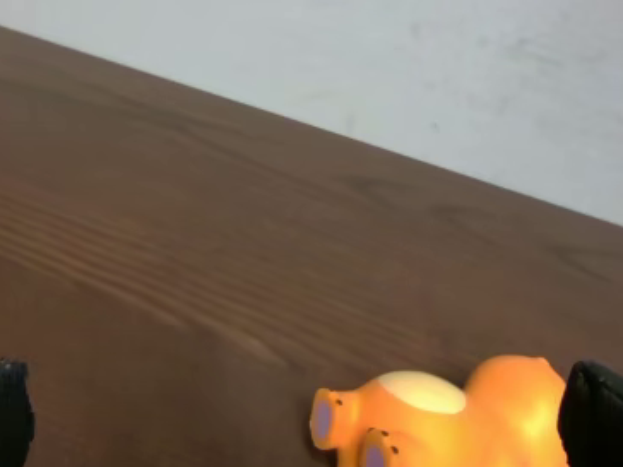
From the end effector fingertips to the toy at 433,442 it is 6in.
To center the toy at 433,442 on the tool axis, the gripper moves 2in to the right and 4in down.
